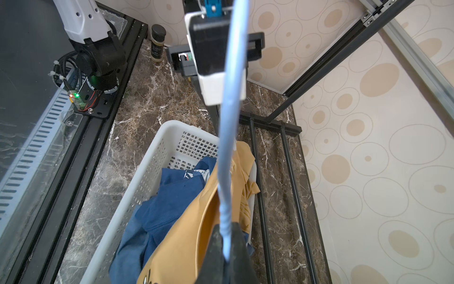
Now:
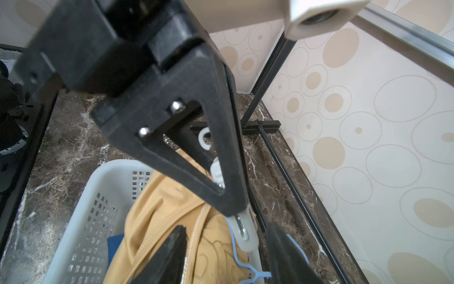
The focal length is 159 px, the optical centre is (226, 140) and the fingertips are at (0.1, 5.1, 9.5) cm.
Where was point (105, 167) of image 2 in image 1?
[169, 123]
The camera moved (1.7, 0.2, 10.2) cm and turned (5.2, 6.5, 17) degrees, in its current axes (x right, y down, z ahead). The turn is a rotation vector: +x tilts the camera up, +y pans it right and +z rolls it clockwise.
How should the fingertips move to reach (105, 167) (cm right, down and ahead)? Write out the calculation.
In image 1: (169, 123)
Lens distortion: small
Corrected for the turn = (169, 123) rotated by (-5.2, -6.5, -17) degrees = (147, 158)
Shift in x = 147 - 105 = 42 px
Pixels from centre = 147 - 226 = -79 px
Depth = (focal length * move right - pixels from centre * move ahead) / shift = (159 * 1.7 - (-79) * 10.2) / 42 = (270.3 - (-805.8)) / 42 = 1076.1 / 42 = 25.6 cm
Right of the camera ≈ -19.6 cm
Down from the camera ≈ 4.0 cm
Offset = (right, down, depth) - fingertips = (-19.6, 4.0, 25.6) - (0.1, 5.1, 9.5) = (-19.7, -1.1, 16.1) cm
Would closing now pinch that exact spot? no
